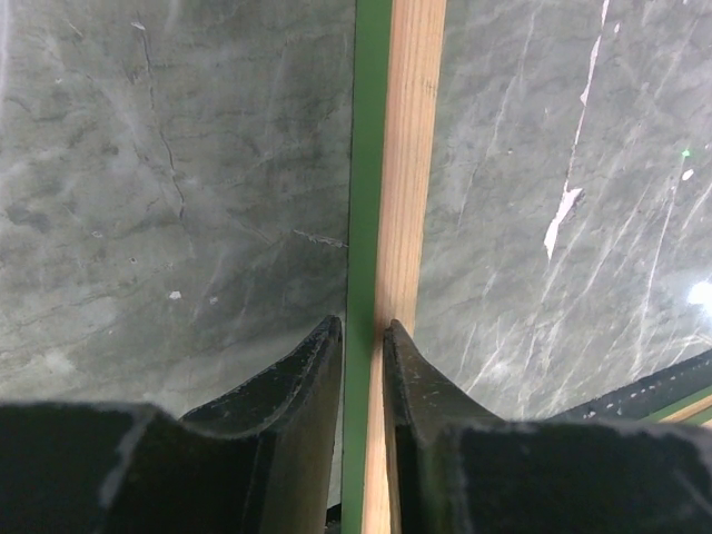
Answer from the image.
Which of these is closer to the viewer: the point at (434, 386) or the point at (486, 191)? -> Pretty sure it's the point at (434, 386).
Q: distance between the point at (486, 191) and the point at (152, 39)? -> Just about 11.5 centimetres.
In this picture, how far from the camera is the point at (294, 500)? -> The camera is 7.4 centimetres from the point at (294, 500).
